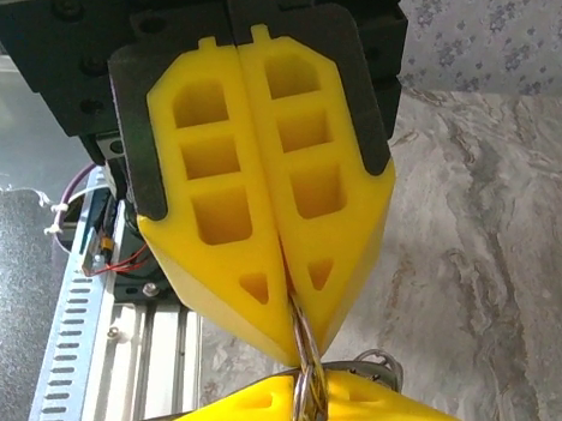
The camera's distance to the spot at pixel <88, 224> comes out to 50.0 centimeters.
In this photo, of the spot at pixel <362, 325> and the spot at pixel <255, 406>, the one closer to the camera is the spot at pixel <255, 406>.
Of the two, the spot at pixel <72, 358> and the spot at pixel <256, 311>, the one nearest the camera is the spot at pixel <256, 311>.
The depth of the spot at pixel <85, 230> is 49.3 centimeters.
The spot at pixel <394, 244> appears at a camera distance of 51.3 centimeters.
